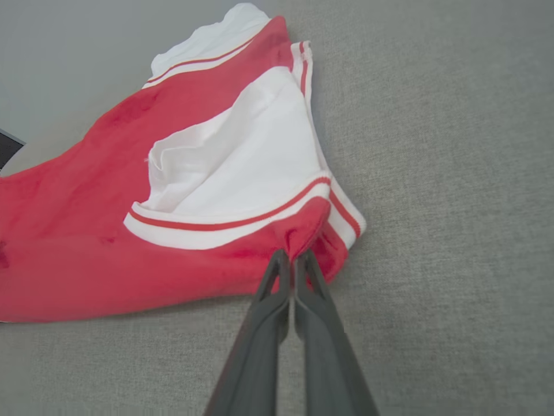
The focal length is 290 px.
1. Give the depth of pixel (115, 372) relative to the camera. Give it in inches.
It's about 7.1in away.
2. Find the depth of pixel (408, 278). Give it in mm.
I'd estimate 122mm.
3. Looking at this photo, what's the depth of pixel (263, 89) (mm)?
It's 177mm away.
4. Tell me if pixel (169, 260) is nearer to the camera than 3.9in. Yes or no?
no
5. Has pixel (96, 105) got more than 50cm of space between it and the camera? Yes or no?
no
